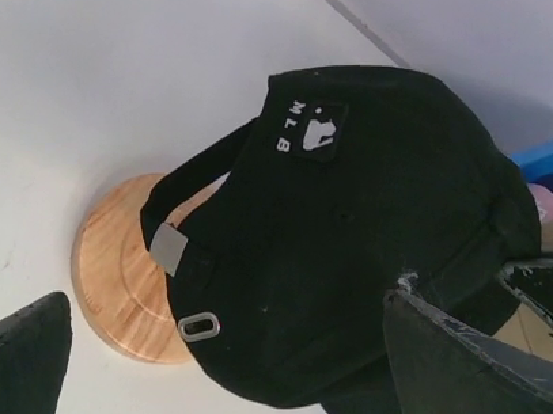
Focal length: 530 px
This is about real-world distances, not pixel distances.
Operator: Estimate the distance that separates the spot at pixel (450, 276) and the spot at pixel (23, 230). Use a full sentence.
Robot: The 3D distance between the spot at pixel (450, 276) and the spot at pixel (23, 230) comes to 300 millimetres.
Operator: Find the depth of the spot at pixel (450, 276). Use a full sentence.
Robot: Seen from the camera, the spot at pixel (450, 276) lies at a depth of 219 millimetres.
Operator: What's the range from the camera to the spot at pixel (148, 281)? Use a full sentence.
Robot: The spot at pixel (148, 281) is at a depth of 398 millimetres.
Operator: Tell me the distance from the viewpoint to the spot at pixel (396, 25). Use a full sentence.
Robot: The depth of the spot at pixel (396, 25) is 680 millimetres.
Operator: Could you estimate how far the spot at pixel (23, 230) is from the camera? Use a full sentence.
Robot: The spot at pixel (23, 230) has a depth from the camera of 375 millimetres.
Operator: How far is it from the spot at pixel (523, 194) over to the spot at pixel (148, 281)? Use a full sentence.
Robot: The vector from the spot at pixel (523, 194) to the spot at pixel (148, 281) has a length of 266 millimetres.
